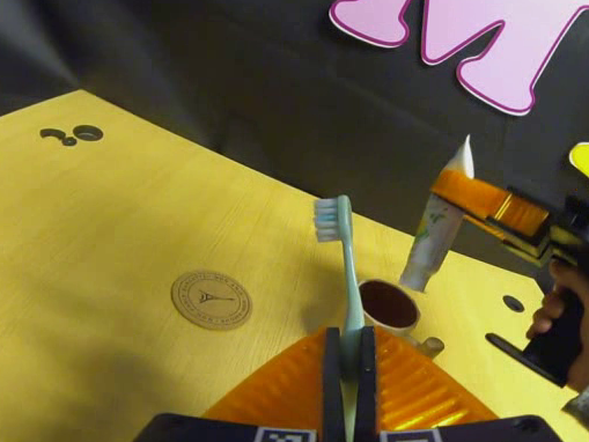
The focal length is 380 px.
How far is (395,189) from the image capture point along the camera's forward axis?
645mm

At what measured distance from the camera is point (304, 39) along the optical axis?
48.0cm

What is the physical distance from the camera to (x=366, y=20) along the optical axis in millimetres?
439

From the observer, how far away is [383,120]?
55.2 centimetres

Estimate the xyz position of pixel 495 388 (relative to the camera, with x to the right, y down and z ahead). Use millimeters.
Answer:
(273, 291, 431)

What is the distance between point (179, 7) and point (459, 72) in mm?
453

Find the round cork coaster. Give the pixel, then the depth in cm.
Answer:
(210,300), 41.0 cm

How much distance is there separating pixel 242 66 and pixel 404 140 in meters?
0.30

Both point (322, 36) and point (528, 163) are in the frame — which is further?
point (528, 163)

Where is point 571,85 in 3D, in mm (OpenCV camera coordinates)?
(441, -237, 433)

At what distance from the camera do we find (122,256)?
40.5 cm

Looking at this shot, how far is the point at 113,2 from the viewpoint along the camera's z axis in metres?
0.47

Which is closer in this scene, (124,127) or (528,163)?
(528,163)

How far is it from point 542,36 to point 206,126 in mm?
592

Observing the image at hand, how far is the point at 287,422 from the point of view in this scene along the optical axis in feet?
0.28

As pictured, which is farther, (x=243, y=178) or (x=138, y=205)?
(x=243, y=178)

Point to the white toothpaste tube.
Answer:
(434, 236)

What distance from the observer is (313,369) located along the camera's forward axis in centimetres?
11.5

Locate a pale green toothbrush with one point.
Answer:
(354, 309)

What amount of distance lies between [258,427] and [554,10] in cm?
62.7

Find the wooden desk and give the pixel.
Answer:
[19,266]
